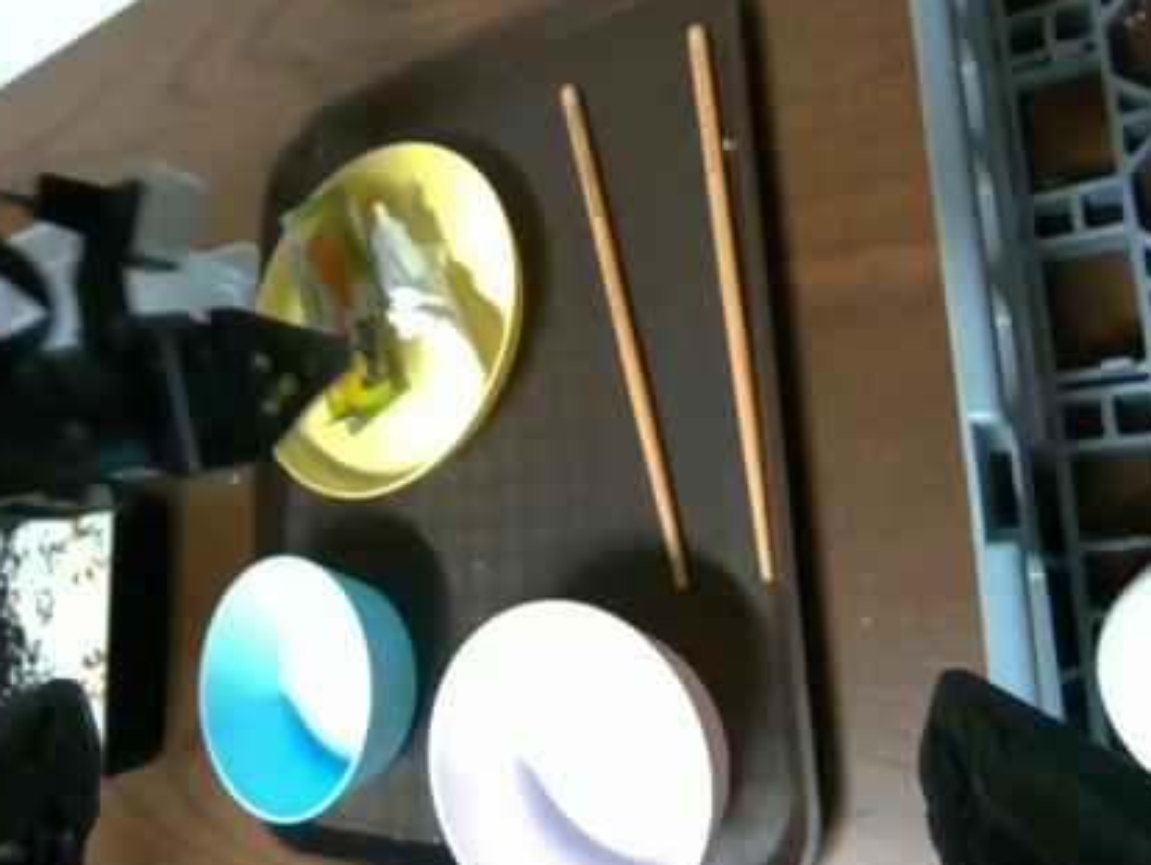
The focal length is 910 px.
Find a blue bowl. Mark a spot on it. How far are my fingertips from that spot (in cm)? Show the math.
Where the fingertips would meet: pixel (490, 755), depth ~ 9.5 cm
Blue bowl: pixel (307, 677), depth ~ 47.0 cm
Ahead = object depth - fingertip depth = 47.0 - 9.5 = 37.5 cm
Right of the fingertips ~ -9.6 cm
Down from the fingertips ~ 9.7 cm
Distance = sqrt(ahead**2 + right**2 + down**2) = sqrt(37.5**2 + (-9.6)**2 + 9.7**2) = 39.9 cm
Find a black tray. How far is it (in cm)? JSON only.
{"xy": [521, 527], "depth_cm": 40.8}
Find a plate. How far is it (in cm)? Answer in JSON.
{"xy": [410, 176], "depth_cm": 47.0}
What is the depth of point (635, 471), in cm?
37.8
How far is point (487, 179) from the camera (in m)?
0.452
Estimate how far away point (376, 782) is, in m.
0.435
